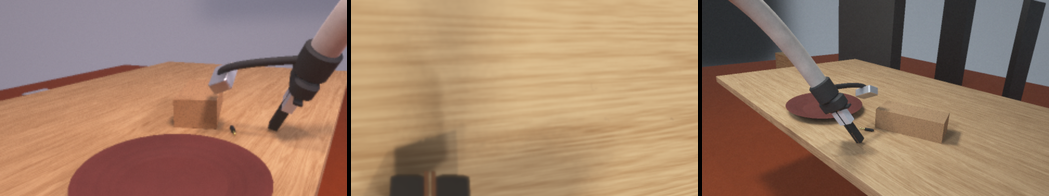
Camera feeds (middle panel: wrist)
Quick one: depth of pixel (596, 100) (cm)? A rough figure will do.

approximately 16 cm

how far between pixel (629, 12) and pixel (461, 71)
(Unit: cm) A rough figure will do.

approximately 5 cm

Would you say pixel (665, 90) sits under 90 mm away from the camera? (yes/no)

no

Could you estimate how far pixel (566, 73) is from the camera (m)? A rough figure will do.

approximately 0.15 m

